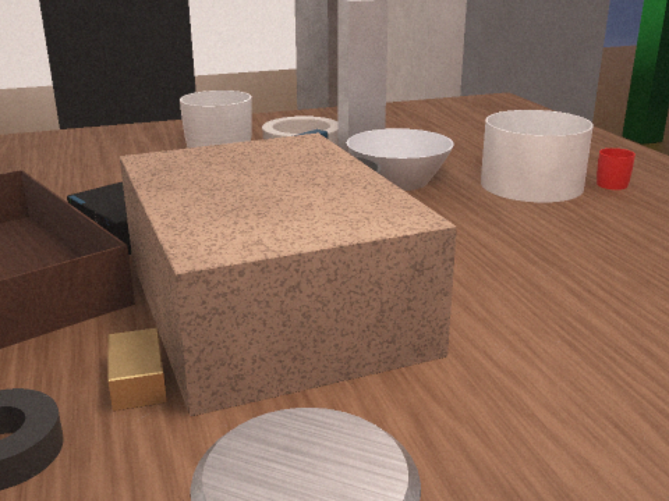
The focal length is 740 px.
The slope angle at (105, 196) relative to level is 0 degrees.
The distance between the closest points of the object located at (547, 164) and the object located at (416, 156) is 3.2 cm.
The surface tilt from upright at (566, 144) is 0 degrees.
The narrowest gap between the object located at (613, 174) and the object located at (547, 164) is 1.5 cm.
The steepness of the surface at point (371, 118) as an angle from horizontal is 90 degrees.
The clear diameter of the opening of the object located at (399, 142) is 11.2 cm.
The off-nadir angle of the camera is 66 degrees.
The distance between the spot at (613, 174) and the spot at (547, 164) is 9.3 cm.
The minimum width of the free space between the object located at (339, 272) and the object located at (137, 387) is 0.4 cm.
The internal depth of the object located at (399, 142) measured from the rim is 3.9 cm.
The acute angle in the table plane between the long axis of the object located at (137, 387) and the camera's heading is 16 degrees.
